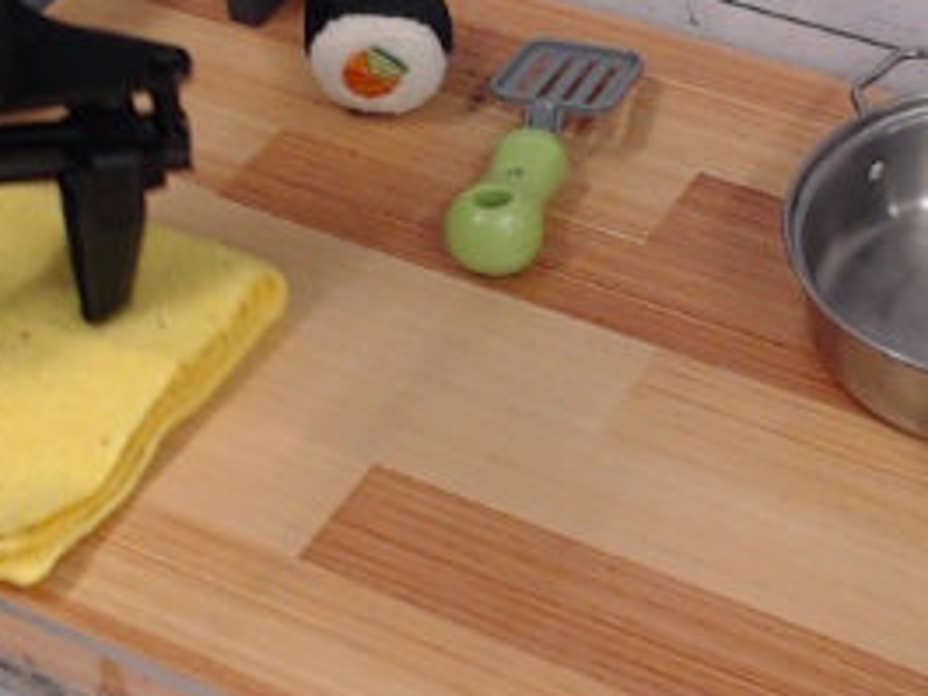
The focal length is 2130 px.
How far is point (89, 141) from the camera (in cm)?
45.9
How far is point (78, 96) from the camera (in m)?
0.449
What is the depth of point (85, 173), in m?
0.457
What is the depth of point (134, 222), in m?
0.471
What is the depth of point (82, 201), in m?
0.463
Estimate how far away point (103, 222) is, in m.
0.469
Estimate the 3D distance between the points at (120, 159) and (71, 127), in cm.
1.7
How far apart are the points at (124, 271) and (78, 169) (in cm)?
3.2
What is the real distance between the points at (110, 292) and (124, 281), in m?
0.004
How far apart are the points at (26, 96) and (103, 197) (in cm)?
2.9
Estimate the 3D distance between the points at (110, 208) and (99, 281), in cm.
2.3
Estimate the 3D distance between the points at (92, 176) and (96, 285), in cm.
3.4
